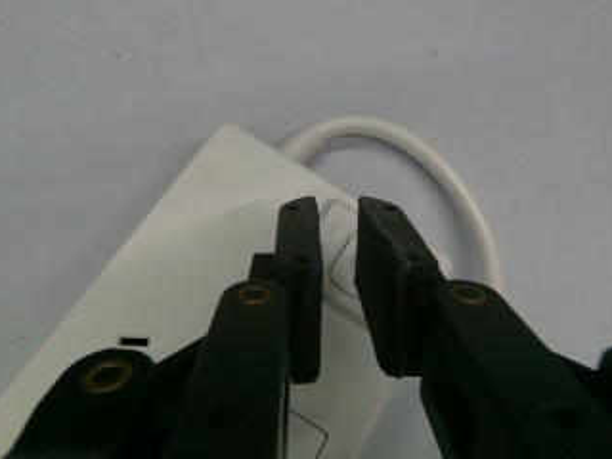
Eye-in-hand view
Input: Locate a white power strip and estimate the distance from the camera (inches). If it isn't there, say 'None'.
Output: (x=190, y=238), 4.7 inches
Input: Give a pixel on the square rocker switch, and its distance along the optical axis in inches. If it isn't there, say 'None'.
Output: (x=341, y=268), 4.7 inches
